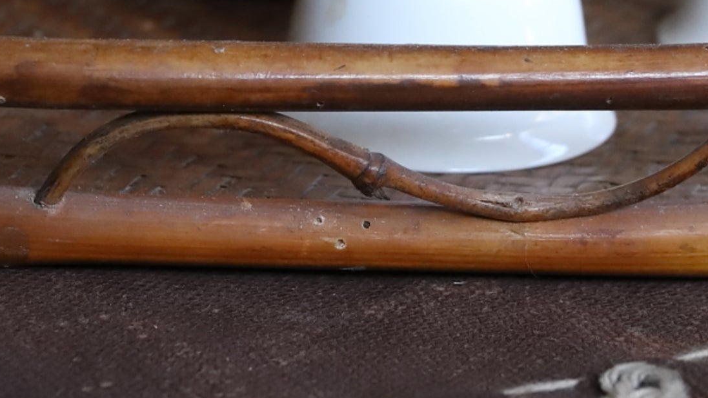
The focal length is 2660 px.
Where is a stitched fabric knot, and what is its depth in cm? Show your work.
Position in the image: (641, 388)
Edge pixels: (599, 389), (688, 388)
Span in pixels = √((688 - 599)² + (389 - 388)²) = 89 px
Real span ≈ 1.4 cm
Depth = focal length × real span / span in pixels = 2660 × 1.4 / 89 = 41.8 cm
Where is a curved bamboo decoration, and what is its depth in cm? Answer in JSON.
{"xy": [397, 174], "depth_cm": 41.7}
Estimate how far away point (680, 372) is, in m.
0.413
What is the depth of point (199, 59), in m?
0.406
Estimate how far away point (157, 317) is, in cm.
42.7
